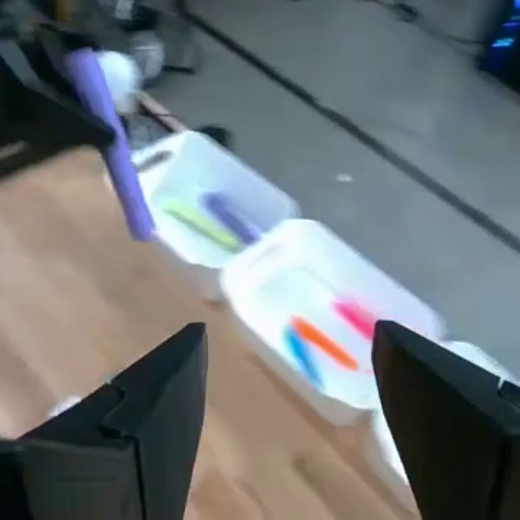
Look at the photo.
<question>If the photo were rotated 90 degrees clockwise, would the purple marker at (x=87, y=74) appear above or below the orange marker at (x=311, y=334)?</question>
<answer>Above.</answer>
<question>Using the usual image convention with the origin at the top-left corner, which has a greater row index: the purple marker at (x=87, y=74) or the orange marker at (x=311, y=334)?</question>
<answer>The orange marker.</answer>
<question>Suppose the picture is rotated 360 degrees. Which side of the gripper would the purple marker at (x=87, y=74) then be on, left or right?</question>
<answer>Left.</answer>
